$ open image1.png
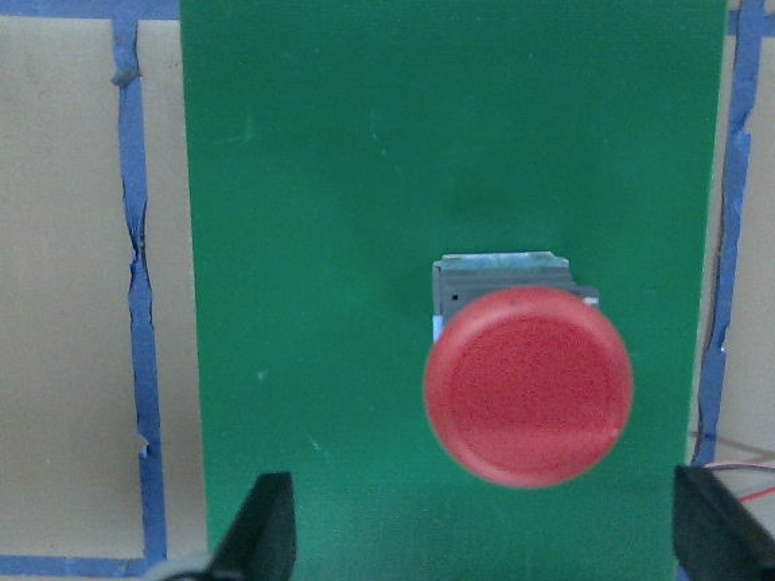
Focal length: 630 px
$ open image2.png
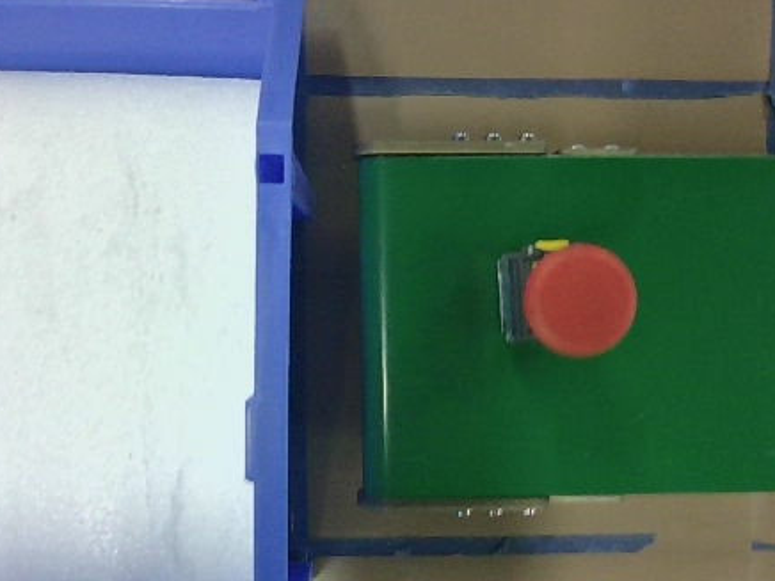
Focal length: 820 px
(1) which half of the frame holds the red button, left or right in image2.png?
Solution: right
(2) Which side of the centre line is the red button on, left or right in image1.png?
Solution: right
